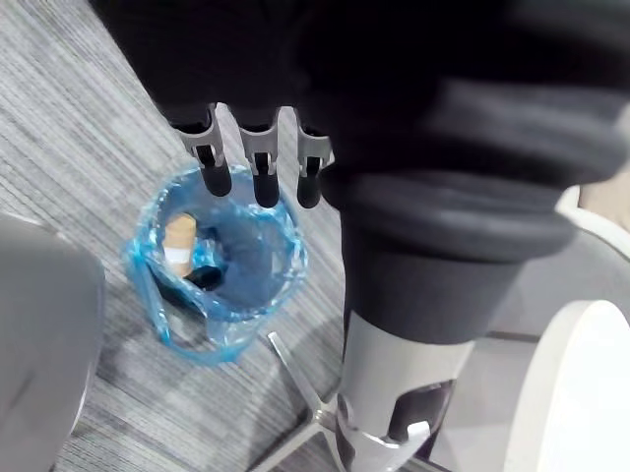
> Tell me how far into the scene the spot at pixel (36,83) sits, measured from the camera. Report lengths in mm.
480 millimetres
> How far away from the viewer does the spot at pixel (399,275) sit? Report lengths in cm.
6.9 centimetres
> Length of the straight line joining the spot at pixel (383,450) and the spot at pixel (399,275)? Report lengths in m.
0.077 metres
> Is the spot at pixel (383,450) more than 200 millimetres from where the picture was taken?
No
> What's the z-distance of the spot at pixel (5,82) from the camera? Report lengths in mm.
457 millimetres
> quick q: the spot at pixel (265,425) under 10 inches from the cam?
No
